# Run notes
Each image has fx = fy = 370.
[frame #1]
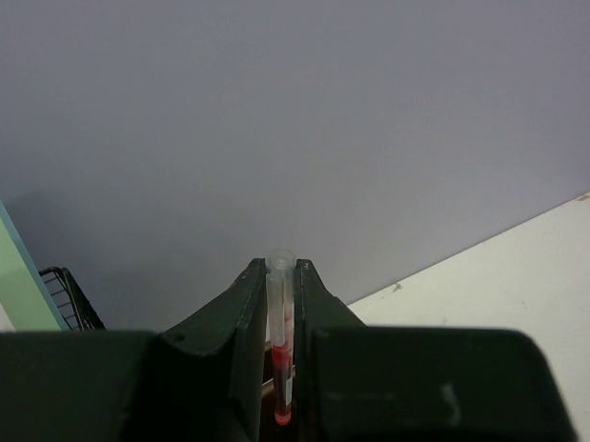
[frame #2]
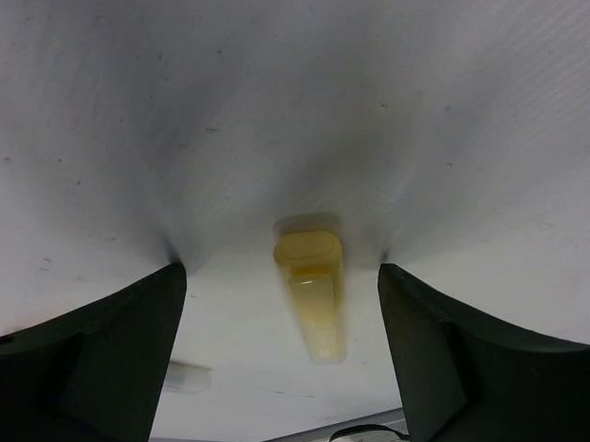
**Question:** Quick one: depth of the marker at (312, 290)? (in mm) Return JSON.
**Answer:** {"result_mm": 134}

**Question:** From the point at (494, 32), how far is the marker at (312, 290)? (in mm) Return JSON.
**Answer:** {"result_mm": 93}

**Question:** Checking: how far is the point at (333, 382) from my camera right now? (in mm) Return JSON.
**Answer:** {"result_mm": 302}

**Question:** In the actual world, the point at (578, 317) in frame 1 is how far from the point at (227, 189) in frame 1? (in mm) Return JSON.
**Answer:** {"result_mm": 440}

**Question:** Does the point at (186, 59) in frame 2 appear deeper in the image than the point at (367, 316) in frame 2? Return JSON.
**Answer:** {"result": false}

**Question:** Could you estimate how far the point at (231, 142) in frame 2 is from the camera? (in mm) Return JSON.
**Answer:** {"result_mm": 100}

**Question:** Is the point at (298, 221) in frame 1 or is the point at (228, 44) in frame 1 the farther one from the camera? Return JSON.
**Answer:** {"result": "point at (298, 221) in frame 1"}

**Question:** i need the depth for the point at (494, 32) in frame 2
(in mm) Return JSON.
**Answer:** {"result_mm": 79}

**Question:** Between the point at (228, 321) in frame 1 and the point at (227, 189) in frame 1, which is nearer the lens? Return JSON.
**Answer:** {"result": "point at (228, 321) in frame 1"}

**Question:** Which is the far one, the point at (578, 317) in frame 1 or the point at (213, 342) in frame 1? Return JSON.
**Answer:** {"result": "point at (578, 317) in frame 1"}

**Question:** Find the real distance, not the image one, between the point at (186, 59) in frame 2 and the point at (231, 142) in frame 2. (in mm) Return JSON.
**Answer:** {"result_mm": 25}

